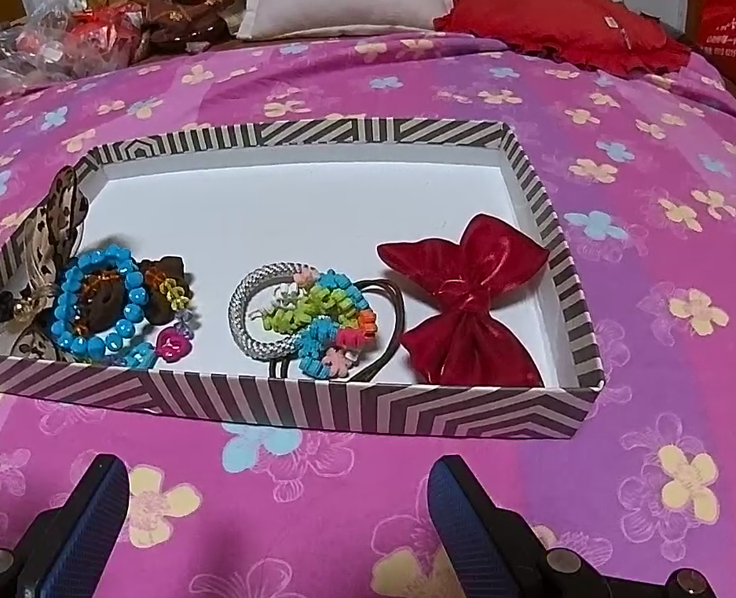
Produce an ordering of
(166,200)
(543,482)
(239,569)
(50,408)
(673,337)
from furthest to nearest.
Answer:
(166,200), (673,337), (50,408), (543,482), (239,569)

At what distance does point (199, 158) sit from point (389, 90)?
228 millimetres

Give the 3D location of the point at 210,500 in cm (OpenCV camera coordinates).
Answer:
(-6.0, 8.0, 17.3)

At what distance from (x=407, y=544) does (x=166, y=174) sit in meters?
0.328

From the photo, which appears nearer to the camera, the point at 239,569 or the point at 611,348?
the point at 239,569

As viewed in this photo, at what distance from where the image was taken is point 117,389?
18.6cm

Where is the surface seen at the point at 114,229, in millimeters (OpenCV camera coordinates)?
(-179, -53, 310)

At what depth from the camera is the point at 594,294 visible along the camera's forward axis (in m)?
0.256

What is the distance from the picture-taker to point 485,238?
0.800 ft

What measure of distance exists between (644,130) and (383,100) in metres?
0.278

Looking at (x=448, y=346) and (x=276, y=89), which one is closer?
(x=448, y=346)

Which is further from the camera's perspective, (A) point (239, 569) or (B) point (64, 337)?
(B) point (64, 337)

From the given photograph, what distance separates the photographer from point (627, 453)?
7.26 inches

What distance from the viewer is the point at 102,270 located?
24.2 cm

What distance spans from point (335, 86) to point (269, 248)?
11.47 inches

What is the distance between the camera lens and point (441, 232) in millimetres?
290

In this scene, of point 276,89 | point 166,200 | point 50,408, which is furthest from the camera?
point 276,89

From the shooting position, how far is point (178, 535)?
161 mm

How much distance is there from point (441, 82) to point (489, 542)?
511mm

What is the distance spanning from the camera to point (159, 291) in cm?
23.5

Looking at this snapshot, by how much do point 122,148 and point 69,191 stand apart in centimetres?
13.2

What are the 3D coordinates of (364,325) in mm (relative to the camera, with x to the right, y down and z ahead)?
(-2, 12, 211)

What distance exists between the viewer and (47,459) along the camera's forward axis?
0.181 m
